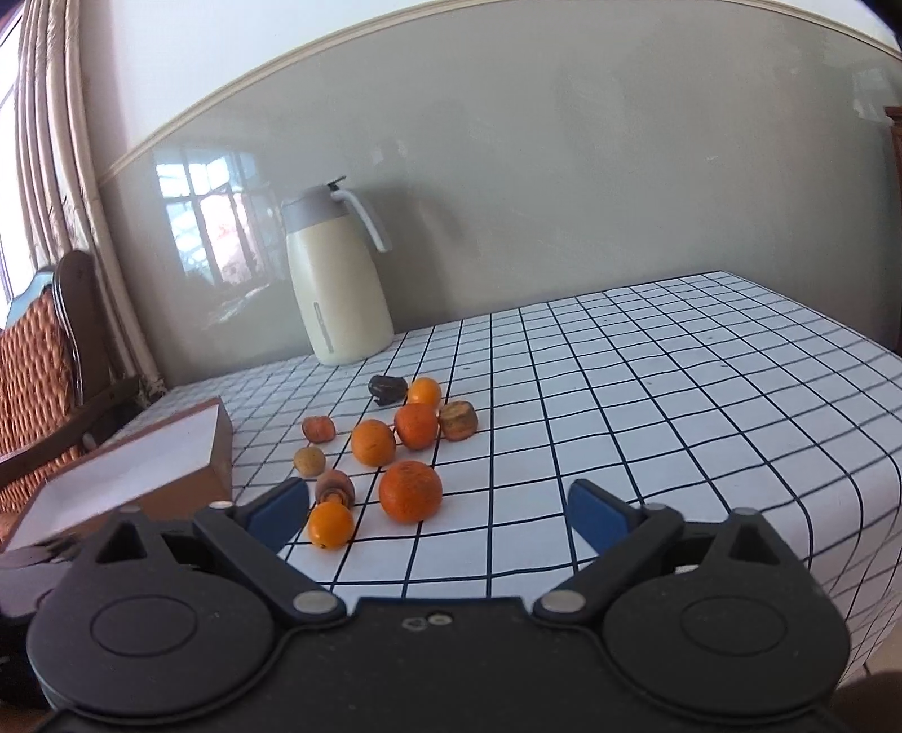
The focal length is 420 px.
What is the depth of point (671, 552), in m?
0.075
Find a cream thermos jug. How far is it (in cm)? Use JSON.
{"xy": [336, 282], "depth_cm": 58.5}
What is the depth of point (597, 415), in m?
0.331
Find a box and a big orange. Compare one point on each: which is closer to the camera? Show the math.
Box: at (141, 474), depth: about 43.5 cm
Big orange: at (410, 491), depth: about 26.1 cm
Depths: 26.1 < 43.5
Closer: big orange
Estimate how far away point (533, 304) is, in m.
0.698
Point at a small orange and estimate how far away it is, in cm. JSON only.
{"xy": [330, 525], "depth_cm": 25.7}
